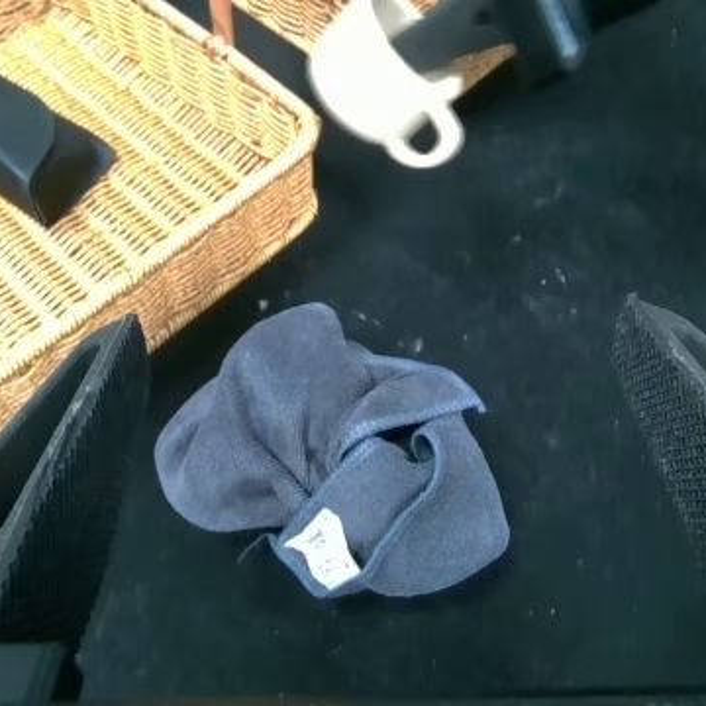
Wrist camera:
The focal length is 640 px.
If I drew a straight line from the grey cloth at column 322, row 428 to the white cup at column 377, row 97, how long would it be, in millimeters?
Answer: Looks like 139 mm.
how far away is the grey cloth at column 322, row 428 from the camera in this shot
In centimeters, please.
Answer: The depth is 27.1 cm.
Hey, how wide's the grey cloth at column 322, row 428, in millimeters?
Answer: Just about 149 mm.
